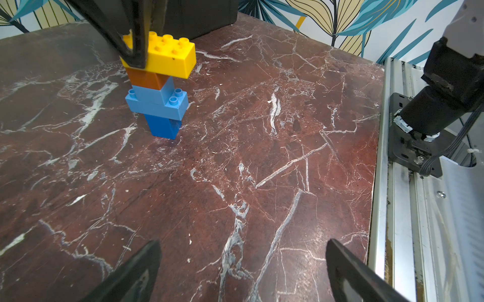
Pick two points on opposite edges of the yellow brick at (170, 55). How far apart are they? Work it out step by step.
True span ~ 3.3 cm
Edge pixels: (167, 74), (174, 39)
Span in the image = sqrt((174 - 167)**2 + (74 - 39)**2) = 36 px
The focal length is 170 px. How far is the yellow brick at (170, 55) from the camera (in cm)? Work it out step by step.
Depth = focal length * true span / span in the image = 170 * 3.3 / 36 = 15.6 cm
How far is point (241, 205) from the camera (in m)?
0.202
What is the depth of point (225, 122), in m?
0.277
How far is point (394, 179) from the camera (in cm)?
25.1
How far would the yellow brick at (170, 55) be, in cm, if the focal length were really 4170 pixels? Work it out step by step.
Depth = focal length * true span / span in the image = 4170 * 3.3 / 36 = 382.2 cm
